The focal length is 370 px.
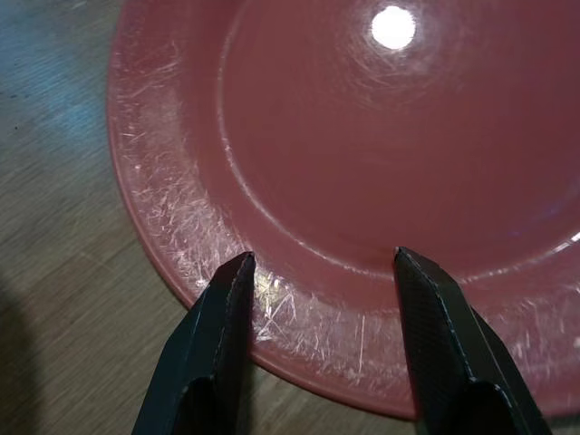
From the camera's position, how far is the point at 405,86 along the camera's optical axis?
0.125 m

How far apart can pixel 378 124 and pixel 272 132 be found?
35mm

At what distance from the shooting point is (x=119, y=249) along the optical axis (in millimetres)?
130

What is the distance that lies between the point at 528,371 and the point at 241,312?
0.072 m

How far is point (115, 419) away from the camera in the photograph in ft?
0.350

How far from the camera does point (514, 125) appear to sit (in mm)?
119

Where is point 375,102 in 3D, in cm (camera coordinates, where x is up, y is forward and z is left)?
(3.7, 12.4, -2.6)

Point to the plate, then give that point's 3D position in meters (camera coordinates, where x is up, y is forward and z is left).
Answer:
[381, 163], at (0.016, 0.119, -0.026)

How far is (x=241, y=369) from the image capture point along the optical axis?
0.088 m

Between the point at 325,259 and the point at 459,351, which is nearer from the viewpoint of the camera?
the point at 459,351

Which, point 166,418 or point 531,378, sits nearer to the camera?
point 166,418

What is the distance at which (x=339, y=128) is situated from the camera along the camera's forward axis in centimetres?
12.4

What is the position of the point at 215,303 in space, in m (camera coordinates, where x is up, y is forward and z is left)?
(-0.020, 0.085, 0.019)

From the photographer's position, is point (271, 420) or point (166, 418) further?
point (271, 420)

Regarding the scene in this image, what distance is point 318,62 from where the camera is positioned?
0.427 ft

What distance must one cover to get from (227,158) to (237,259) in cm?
3.7

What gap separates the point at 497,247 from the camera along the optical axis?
11.0 centimetres
